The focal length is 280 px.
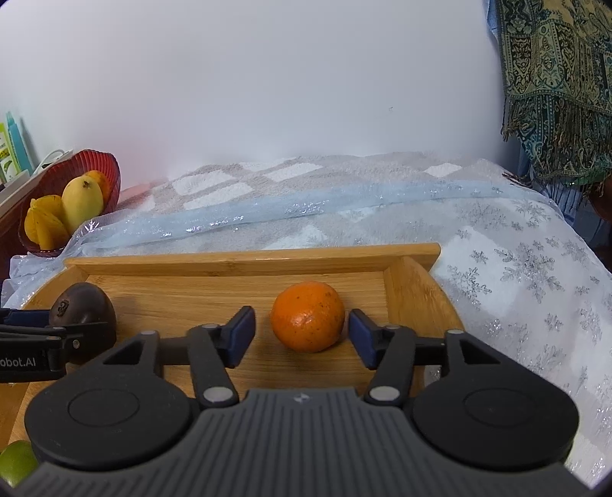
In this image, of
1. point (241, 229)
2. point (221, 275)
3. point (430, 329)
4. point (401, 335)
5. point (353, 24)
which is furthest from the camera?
point (353, 24)

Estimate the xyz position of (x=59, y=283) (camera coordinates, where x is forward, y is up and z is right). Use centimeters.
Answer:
(21.9, -4.3, -25.8)

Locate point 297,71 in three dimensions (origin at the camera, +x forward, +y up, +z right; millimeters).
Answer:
(432, 299, -9)

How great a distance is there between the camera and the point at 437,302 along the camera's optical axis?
0.145 meters

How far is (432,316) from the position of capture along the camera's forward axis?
14.3 centimetres

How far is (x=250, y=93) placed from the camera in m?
0.459

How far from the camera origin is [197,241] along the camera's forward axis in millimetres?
287

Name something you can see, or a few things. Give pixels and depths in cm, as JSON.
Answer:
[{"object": "cloth-covered counter", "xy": [516, 275], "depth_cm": 19.4}, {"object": "orange", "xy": [306, 316], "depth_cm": 14.8}]

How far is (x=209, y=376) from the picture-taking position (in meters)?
0.064

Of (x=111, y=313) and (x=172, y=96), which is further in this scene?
(x=172, y=96)

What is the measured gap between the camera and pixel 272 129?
1.636 feet

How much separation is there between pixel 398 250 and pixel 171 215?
262 mm

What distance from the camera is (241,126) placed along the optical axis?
0.498 metres

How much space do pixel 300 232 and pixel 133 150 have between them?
479 mm

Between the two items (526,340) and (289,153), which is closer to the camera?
(526,340)

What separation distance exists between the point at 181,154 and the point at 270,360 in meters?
0.503

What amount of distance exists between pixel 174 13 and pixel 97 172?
1.054ft

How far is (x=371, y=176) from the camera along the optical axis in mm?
377
